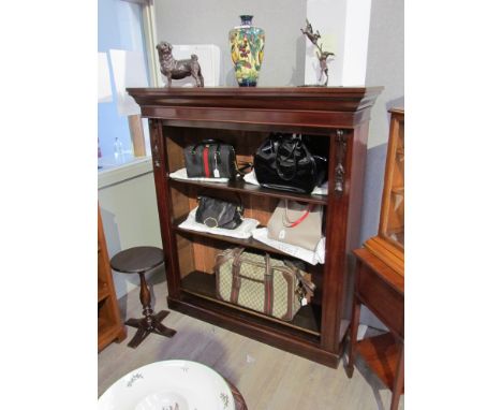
I'm trying to figure out if the bag with brown leather trim at (x=262, y=283) or the black leather handbag at (x=291, y=162) is closer to the camera. Which?
Answer:
black leather handbag
Please work out how wide the black leather handbag at (x=291, y=162) is. I need it in feet.
Answer:
1.0
Give me the width of the cloisonné vase at (x=247, y=52), please. I need it in feet.
Answer:
0.4
Quick check: width of the bronze dog figurine at (x=178, y=66)? I need it in feet.
Answer:
0.9
